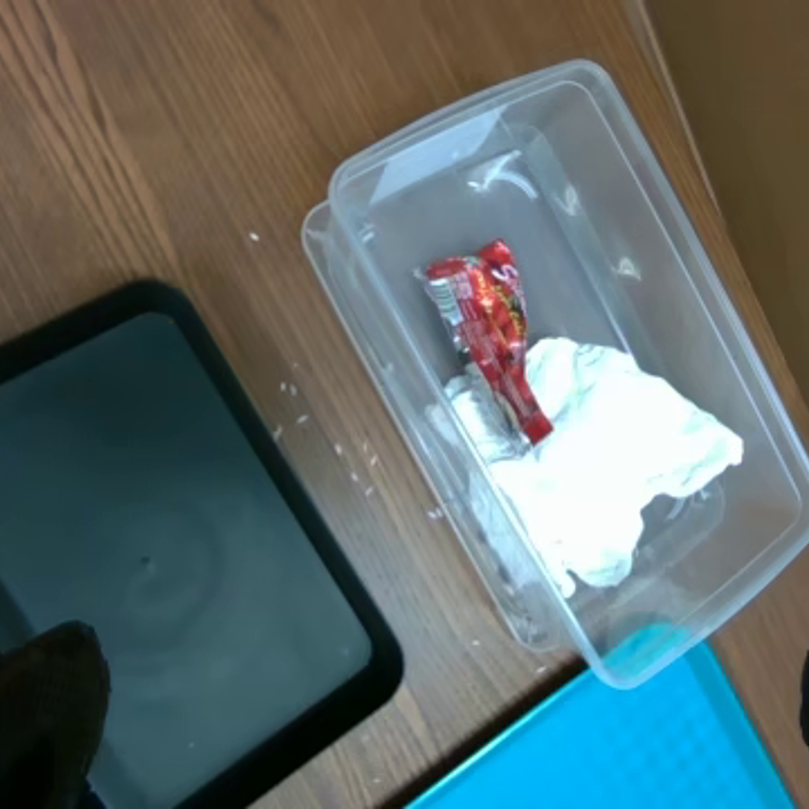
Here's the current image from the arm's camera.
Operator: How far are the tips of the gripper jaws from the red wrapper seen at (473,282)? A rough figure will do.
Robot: 39cm
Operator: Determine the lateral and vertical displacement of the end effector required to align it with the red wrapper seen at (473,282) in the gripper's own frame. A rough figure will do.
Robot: right by 1cm / down by 6cm
